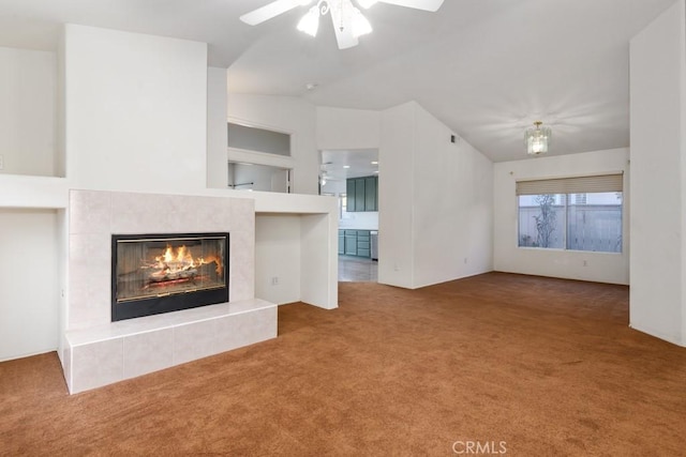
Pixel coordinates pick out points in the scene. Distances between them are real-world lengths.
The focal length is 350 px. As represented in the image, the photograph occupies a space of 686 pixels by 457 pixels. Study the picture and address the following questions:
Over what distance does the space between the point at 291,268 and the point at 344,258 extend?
16.9ft

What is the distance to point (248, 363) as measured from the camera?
264cm

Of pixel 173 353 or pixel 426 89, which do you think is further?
pixel 426 89

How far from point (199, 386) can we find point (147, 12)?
2761mm

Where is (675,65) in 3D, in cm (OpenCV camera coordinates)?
(293, -143, 304)

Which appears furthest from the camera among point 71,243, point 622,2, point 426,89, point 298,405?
point 426,89

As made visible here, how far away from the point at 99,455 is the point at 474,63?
483cm

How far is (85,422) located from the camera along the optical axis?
1894 millimetres

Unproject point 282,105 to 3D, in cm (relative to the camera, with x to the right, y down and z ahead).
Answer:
(-86, -175, 491)

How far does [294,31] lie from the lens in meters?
3.15

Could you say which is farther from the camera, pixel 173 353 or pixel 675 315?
pixel 675 315

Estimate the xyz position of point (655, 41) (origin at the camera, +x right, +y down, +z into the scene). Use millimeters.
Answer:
(2924, -1755, 3234)

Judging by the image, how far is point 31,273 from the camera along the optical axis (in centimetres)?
279

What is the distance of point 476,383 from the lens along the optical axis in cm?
234

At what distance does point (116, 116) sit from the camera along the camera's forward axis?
275 centimetres

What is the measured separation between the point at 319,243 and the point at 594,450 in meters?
3.17

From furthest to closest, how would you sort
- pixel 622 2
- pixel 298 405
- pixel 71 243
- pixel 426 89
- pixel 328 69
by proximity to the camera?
pixel 426 89 → pixel 328 69 → pixel 622 2 → pixel 71 243 → pixel 298 405

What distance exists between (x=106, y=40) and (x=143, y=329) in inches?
89.5

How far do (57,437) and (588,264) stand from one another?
25.0 ft

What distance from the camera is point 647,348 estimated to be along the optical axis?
3012mm

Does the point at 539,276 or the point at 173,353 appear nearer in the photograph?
the point at 173,353

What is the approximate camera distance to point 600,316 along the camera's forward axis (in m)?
4.05

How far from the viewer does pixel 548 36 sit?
11.7 feet
